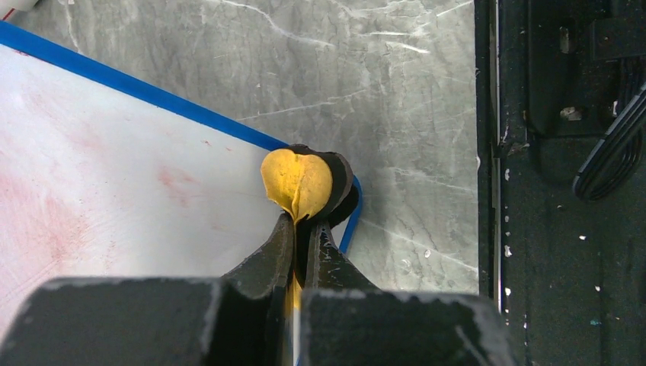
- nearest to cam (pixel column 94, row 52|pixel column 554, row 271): Pixel column 554, row 271.
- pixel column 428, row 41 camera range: 17.7 centimeters.
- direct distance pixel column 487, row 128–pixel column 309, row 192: 10.3 centimeters.
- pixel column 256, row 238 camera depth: 14.5 centimeters.
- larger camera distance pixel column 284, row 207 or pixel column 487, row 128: Pixel column 487, row 128.
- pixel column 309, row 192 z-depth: 12.6 centimeters.
